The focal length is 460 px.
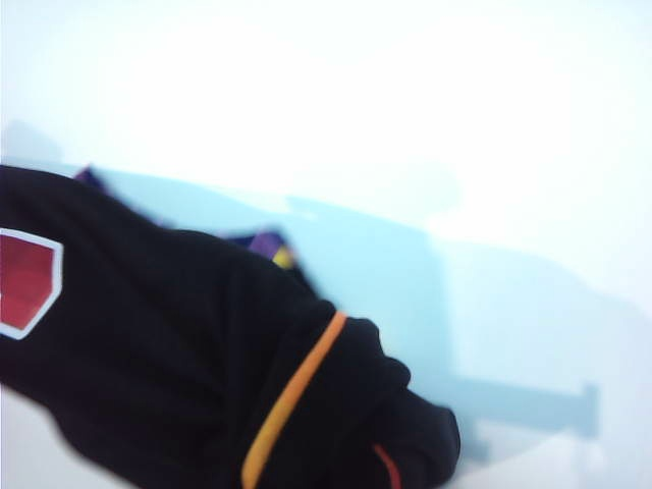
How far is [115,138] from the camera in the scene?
12.78 inches

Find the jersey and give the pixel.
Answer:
(154, 357)

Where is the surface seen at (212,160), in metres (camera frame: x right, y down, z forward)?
(-0.073, -0.050, 0.284)

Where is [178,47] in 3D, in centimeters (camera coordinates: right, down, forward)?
(-10.2, -13.1, 31.1)

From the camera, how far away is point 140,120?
31.6 centimetres

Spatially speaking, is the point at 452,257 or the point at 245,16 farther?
the point at 245,16

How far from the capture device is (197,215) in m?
0.283

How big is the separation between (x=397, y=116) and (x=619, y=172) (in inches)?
4.02

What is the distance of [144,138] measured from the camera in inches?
12.30

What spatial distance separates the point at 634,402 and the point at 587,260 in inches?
2.22

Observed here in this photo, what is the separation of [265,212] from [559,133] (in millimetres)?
152

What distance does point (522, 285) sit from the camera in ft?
0.653

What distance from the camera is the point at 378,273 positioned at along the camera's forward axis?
22.8cm

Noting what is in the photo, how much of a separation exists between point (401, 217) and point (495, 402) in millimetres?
92

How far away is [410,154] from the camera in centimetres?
23.0

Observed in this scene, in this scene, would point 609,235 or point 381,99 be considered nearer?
point 609,235

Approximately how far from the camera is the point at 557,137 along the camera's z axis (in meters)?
0.202

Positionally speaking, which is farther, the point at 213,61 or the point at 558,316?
the point at 213,61
